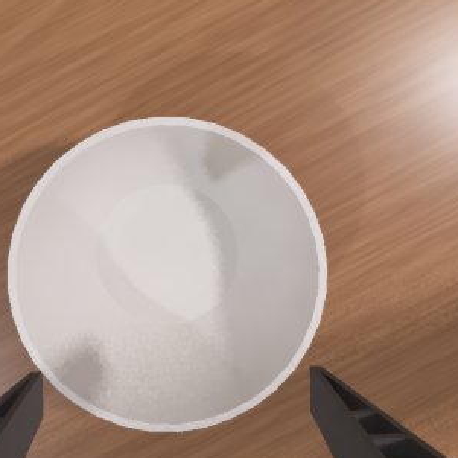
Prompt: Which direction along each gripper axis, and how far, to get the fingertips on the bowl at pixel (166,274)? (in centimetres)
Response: left by 0.4 cm, then up by 0.9 cm, then forward by 10.2 cm

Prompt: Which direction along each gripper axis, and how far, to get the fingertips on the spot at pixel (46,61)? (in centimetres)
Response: left by 5.8 cm, then up by 10.6 cm, then forward by 10.5 cm

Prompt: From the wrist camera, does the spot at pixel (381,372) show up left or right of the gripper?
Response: right

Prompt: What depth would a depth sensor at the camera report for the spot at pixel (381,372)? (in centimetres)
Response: about 26.1 cm

